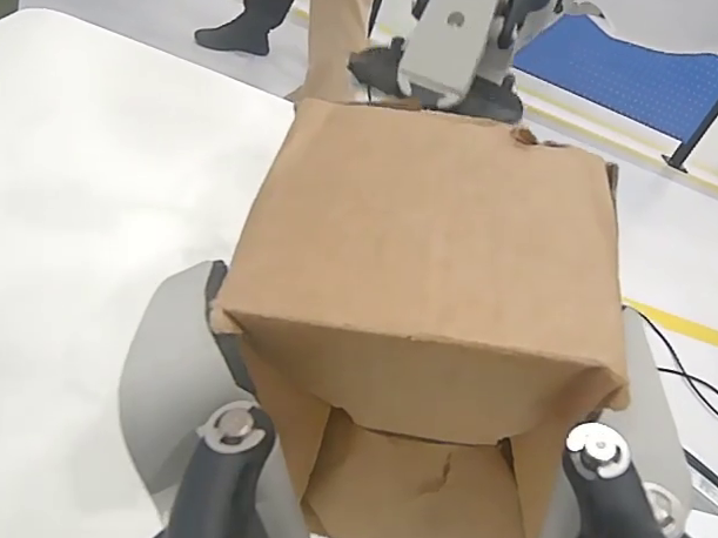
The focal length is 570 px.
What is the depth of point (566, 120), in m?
3.138
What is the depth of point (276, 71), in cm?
215.1
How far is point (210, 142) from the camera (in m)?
0.478
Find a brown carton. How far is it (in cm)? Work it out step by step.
Position in the image: (417, 296)
Endpoints: (219, 294), (627, 370)
Size in pixels = √((627 − 219)² + (370 − 294)²) = 415 px
Real size ≈ 7.6 cm
Distance = focal length × real size ÷ size in pixels = 570 × 7.6 ÷ 415 = 10.4 cm
